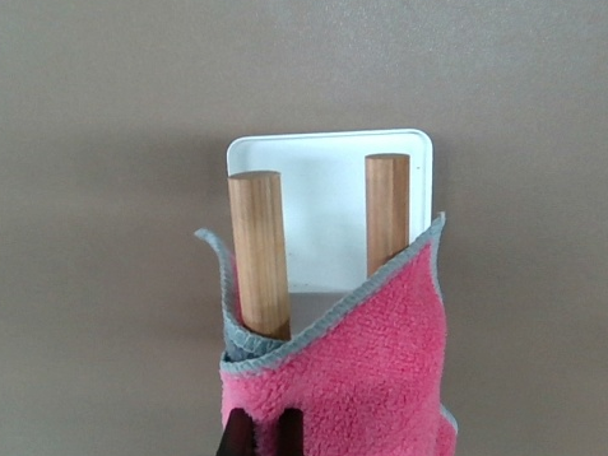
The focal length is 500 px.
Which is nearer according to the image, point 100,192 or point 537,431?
point 100,192

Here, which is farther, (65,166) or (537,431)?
(537,431)

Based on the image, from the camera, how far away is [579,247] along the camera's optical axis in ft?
0.887

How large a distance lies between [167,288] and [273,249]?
167 mm

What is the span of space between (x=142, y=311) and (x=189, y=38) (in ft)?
0.519

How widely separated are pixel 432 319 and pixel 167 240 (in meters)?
0.169

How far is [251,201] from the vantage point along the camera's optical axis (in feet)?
0.456

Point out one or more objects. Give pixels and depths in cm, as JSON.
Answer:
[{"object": "rods", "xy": [260, 260], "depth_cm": 14.4}, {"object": "white tray", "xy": [330, 163], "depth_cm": 26.1}, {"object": "cloth", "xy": [356, 361], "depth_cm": 15.6}]

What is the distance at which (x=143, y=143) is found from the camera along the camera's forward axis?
268mm

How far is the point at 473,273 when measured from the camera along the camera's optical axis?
0.911 feet

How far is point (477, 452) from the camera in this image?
0.311 m

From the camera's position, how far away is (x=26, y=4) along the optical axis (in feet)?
0.825

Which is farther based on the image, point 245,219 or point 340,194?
point 340,194

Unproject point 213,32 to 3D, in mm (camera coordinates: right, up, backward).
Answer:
(-45, 98, -250)

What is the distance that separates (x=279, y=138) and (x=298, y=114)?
1.6 cm

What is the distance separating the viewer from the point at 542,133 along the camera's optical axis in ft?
0.836

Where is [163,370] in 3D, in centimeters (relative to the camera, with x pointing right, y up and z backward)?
(-8.9, -9.0, -30.8)

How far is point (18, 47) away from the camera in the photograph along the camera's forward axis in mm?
258
